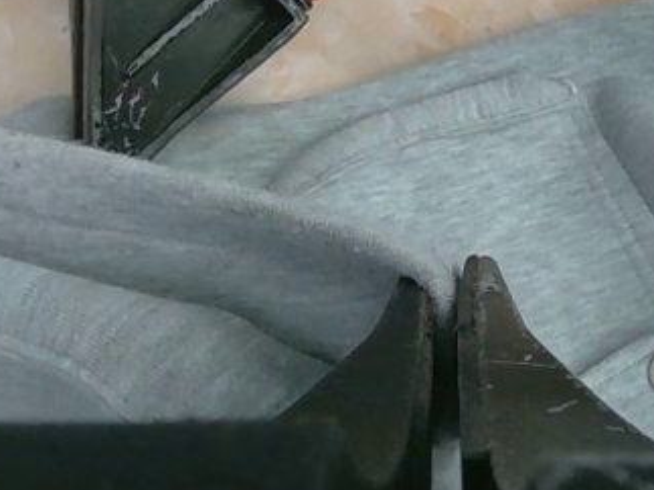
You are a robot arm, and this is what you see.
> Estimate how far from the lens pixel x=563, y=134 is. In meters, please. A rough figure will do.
~0.33 meters.
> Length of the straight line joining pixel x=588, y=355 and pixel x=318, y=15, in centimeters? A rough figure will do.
~17 centimeters.
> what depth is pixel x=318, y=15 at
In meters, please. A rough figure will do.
~0.36 meters.
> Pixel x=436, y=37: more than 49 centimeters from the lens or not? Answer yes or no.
No.
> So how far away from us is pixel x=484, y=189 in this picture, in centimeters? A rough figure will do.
~33 centimeters.
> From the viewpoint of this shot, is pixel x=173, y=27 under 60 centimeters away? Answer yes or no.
Yes.
